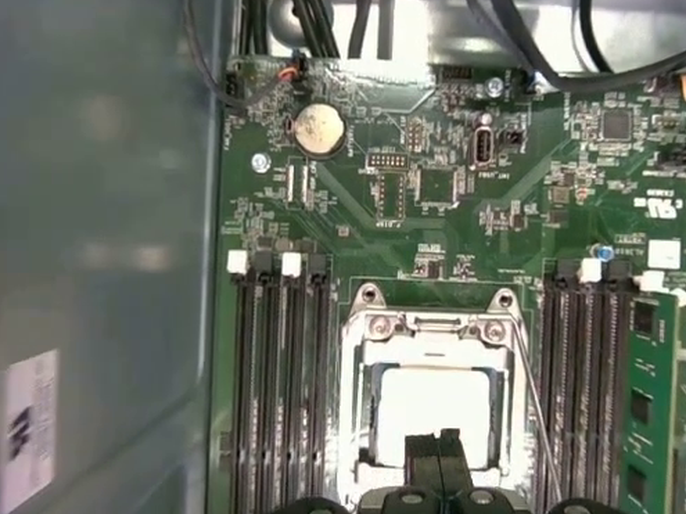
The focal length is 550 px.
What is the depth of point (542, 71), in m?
0.20
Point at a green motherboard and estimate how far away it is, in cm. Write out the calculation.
Position in the image: (622, 211)
Edge pixels: (527, 498), (539, 93)
Apparent size = sqrt((539 - 527)**2 + (498 - 93)**2) = 405 px
Actual size ~ 16.7 cm
Distance from the camera = focal length * actual size / apparent size = 550 * 16.7 / 405 = 22.7 cm
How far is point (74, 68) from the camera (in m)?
0.12
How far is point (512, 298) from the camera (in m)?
0.23
